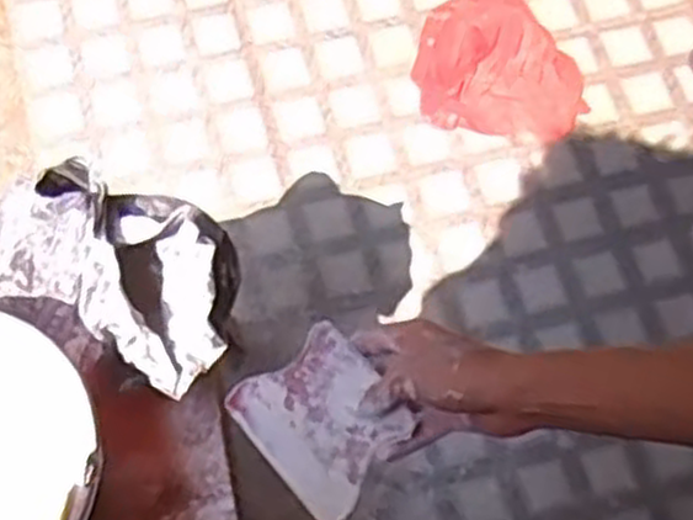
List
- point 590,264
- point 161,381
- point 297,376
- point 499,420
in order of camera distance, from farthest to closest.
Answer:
1. point 590,264
2. point 161,381
3. point 297,376
4. point 499,420

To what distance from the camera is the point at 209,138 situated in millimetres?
1607

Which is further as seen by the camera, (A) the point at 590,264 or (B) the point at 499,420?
(A) the point at 590,264

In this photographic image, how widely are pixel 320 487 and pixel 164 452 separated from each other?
353 mm

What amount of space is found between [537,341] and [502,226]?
19.9cm

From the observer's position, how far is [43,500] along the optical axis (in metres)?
0.821

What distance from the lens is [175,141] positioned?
1.594 metres

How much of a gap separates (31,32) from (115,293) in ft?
3.006

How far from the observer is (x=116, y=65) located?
1.626 metres

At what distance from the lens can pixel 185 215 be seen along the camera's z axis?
0.938 metres

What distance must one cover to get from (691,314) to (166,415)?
0.916m

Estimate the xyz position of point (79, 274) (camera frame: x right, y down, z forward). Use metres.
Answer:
(-0.255, 0.014, 0.895)

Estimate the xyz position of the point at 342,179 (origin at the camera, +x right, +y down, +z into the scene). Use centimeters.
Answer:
(-0.8, -13.3, 160.0)

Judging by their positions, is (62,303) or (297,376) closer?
(297,376)

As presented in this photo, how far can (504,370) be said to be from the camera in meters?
0.574

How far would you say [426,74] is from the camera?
5.491 feet

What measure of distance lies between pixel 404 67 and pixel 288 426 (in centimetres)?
110.3

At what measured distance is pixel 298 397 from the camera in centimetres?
67.0

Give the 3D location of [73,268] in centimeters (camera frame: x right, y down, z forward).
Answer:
(-26.1, 0.8, 89.6)

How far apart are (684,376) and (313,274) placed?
1033mm

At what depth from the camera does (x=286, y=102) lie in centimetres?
164.4

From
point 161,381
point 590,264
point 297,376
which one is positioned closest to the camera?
point 297,376
